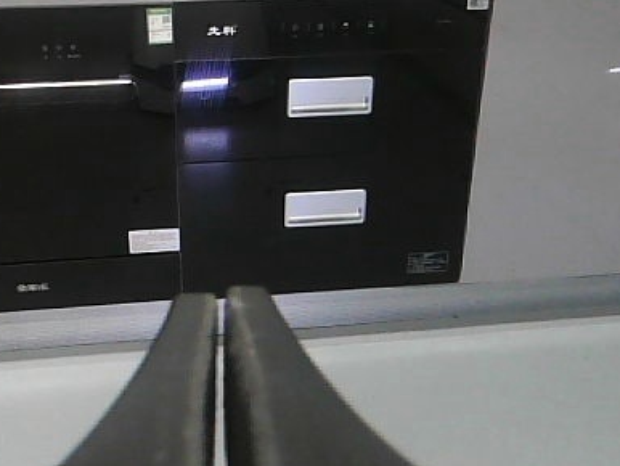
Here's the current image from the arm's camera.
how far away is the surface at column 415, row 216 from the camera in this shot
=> 1.67 meters
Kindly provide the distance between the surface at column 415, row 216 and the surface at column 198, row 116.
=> 0.50 meters
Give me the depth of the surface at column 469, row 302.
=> 1.82 meters
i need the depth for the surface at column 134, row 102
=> 1.42 meters
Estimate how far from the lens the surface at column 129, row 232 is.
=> 1.54 meters
